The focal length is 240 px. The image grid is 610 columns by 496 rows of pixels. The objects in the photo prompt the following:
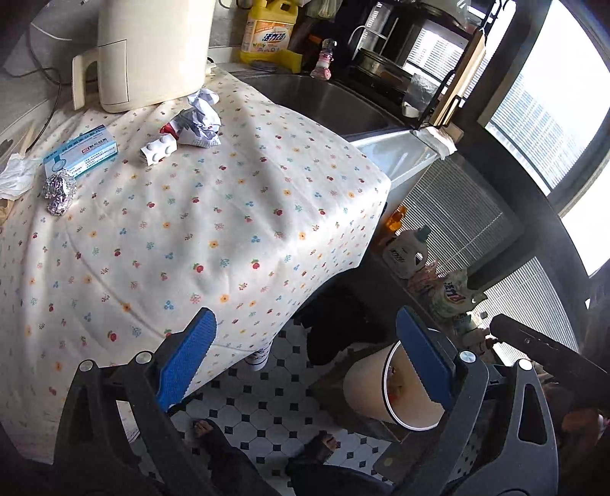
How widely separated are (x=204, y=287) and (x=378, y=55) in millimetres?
703

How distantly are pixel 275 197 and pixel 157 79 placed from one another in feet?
0.960

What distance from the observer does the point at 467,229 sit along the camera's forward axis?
73.2 cm

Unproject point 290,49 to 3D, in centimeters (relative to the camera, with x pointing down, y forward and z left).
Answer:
(-59.7, 53.7, 4.3)

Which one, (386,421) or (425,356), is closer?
(425,356)

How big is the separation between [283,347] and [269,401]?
27.4cm

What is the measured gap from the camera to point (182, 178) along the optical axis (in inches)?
8.38

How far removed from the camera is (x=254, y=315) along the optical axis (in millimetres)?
234

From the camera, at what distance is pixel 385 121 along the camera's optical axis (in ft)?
1.608

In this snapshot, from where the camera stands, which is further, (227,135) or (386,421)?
(386,421)

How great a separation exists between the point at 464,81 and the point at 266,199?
0.601 m

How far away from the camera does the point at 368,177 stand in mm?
294

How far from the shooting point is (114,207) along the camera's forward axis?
0.171 meters

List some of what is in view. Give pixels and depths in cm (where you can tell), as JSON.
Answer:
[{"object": "tabletop", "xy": [229, 214], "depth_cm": 20.4}, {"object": "foil ball", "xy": [59, 191]}]

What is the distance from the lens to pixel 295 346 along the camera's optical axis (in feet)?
3.400

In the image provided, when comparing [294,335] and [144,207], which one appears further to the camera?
[294,335]

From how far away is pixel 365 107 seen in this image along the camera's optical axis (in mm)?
525

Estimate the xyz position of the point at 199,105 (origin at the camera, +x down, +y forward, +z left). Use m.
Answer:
(-0.153, 0.207, 0.115)
